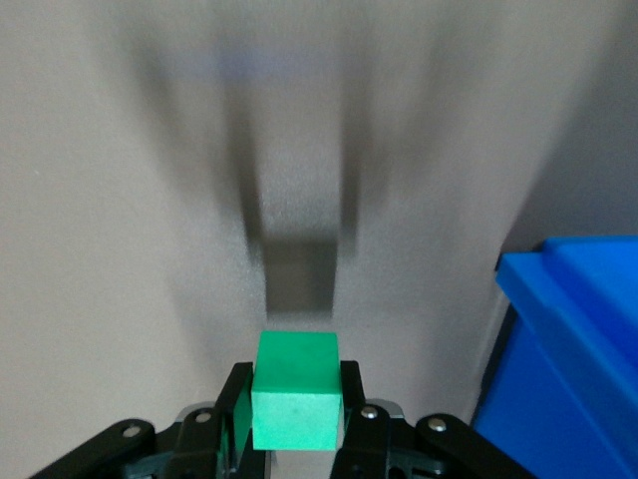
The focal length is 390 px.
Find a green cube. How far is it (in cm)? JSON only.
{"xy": [295, 393], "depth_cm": 14.1}
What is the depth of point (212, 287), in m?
0.200
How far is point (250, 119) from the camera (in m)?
0.156
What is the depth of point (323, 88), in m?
0.151
